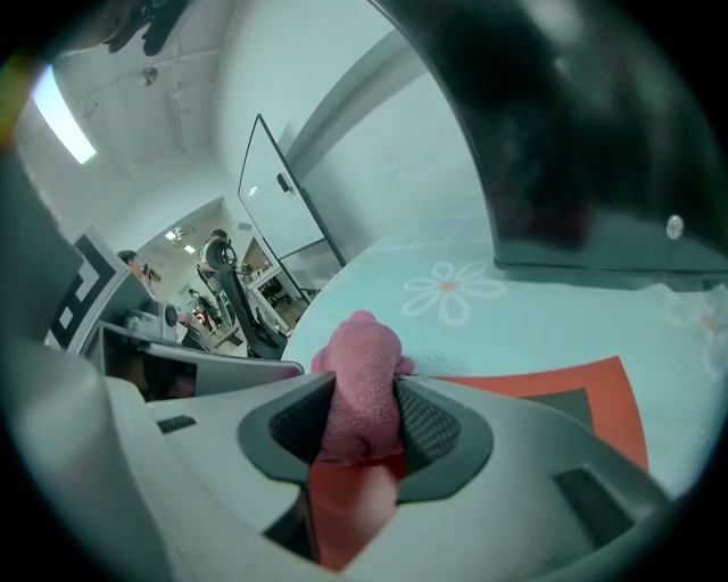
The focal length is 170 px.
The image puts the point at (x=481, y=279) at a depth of 21.9 centimetres.
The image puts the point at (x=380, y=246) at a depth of 59.5 centimetres.
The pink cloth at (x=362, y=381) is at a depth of 9.2 centimetres.
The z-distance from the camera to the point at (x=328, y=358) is 10.9 centimetres.
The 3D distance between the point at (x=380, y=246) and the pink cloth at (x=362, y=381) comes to 54.5 centimetres.
